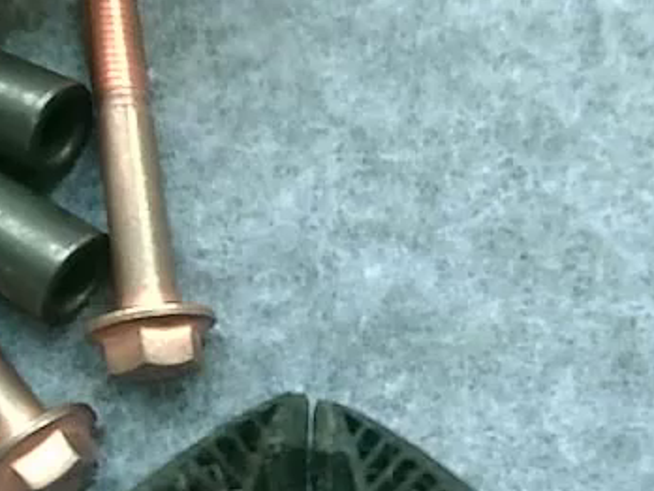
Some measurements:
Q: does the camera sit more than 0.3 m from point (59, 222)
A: No.
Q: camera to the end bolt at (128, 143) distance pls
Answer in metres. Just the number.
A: 0.142
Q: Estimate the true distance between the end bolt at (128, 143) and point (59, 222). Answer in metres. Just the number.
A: 0.017
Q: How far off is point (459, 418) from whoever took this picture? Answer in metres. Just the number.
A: 0.137
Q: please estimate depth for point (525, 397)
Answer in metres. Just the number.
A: 0.136
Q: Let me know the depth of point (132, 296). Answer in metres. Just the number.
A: 0.135
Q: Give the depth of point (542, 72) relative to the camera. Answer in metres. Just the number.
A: 0.144
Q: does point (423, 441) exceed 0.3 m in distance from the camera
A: No.
